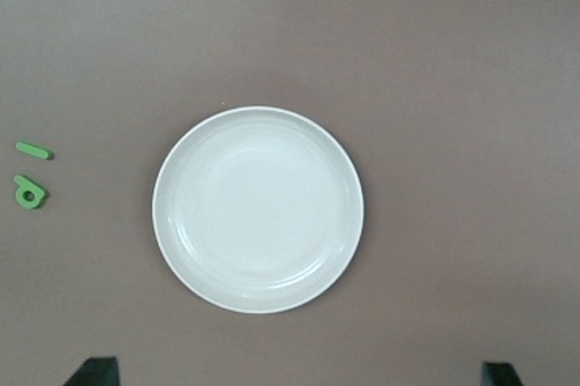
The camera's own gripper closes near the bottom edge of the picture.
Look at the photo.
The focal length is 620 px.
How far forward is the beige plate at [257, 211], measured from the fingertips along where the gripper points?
43.5cm
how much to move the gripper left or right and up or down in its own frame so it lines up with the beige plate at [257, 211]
left: 7.2cm, down: 4.8cm
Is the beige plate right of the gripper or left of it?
left
